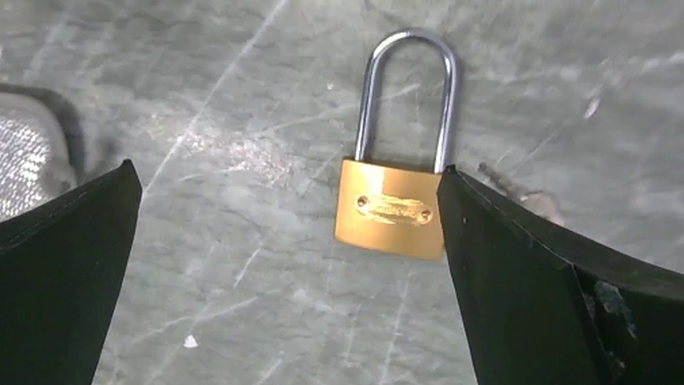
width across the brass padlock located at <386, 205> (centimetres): 4.8
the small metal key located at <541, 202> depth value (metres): 0.266
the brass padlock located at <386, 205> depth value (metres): 0.270
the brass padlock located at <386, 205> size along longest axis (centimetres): 11.3
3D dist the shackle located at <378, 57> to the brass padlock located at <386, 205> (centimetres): 7.5
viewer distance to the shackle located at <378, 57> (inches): 10.6
